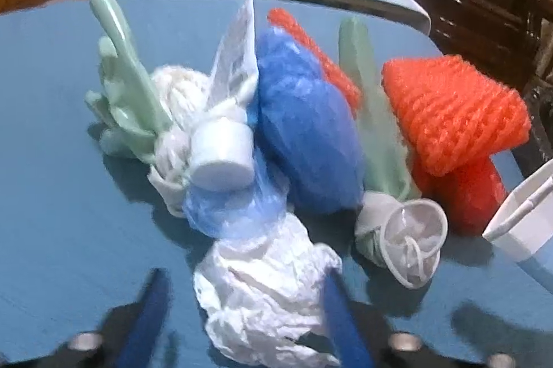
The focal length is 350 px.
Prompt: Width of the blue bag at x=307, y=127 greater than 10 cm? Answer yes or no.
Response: no

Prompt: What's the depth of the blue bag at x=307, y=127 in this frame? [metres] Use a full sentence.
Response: From the lens, the blue bag at x=307, y=127 is about 0.140 m away.

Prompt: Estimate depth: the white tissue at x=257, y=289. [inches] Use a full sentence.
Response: The white tissue at x=257, y=289 is at a depth of 4.9 in.

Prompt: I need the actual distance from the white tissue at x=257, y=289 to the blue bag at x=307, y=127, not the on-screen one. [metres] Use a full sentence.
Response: From the white tissue at x=257, y=289 to the blue bag at x=307, y=127 it is 0.068 m.

